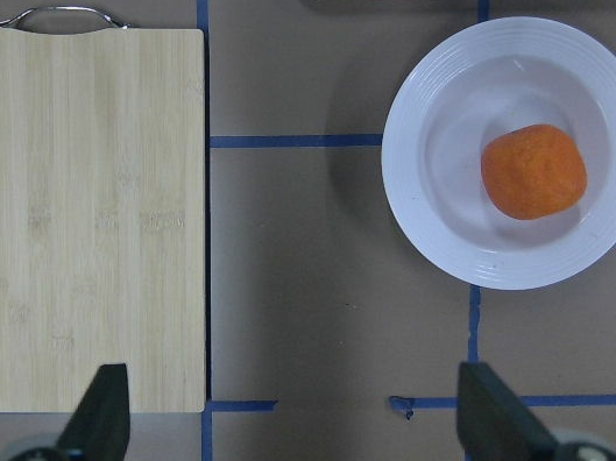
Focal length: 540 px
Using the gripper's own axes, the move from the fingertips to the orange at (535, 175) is 20.1 cm right, 3.8 cm up and 24.3 cm forward.
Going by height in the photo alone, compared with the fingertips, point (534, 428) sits lower.
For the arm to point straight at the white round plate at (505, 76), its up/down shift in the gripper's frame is 11.6 cm up.
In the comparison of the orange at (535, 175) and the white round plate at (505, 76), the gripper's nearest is the orange.
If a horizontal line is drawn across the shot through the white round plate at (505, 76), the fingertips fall below it.
